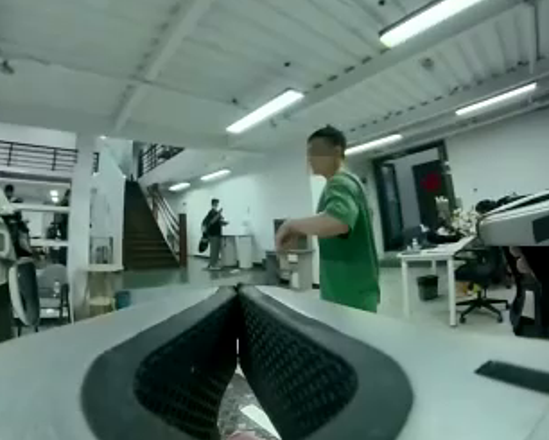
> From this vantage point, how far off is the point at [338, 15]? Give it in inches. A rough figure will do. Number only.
74
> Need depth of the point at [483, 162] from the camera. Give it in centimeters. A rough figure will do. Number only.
481
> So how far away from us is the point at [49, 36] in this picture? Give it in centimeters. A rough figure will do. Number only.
152
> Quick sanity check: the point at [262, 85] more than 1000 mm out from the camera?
Yes.
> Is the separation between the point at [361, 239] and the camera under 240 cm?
Yes.
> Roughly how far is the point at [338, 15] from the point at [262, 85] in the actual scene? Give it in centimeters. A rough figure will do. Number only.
133
